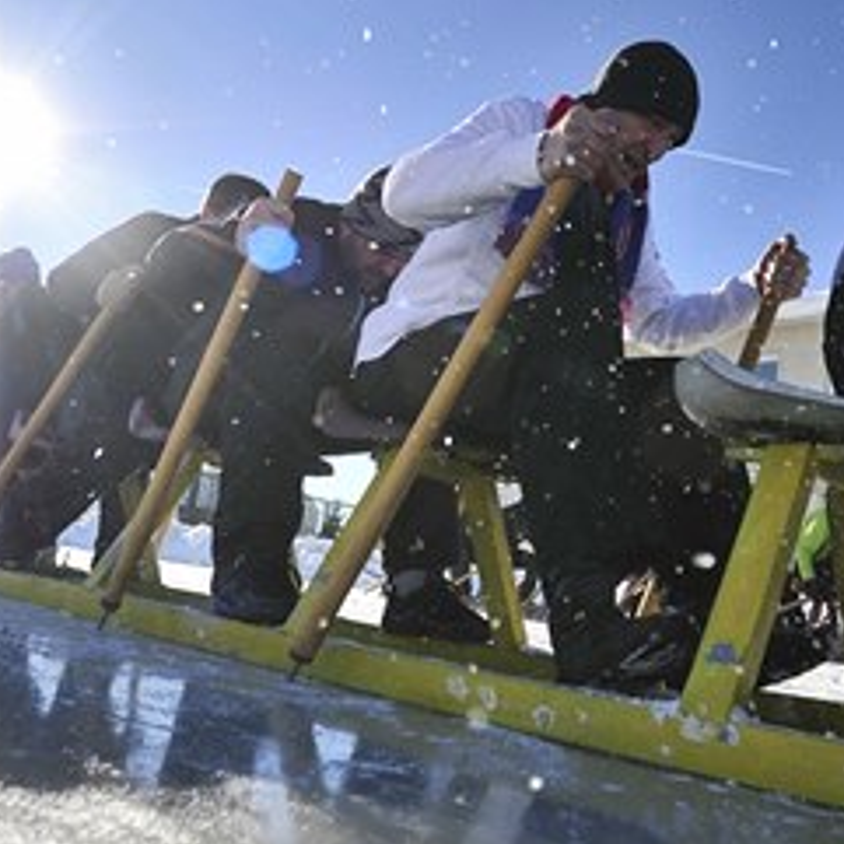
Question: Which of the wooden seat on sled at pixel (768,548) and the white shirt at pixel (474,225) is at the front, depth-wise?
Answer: It looks like the wooden seat on sled is nearer.

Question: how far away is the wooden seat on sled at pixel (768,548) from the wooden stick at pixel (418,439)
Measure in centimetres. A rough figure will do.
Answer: About 57 cm.

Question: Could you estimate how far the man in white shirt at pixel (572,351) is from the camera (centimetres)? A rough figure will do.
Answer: It's roughly 182 cm from the lens.

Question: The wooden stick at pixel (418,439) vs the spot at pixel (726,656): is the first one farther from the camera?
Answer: yes

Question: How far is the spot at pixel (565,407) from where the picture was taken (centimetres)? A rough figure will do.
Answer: Somewhere near 180 cm.

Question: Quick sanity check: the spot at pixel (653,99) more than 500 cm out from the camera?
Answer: no

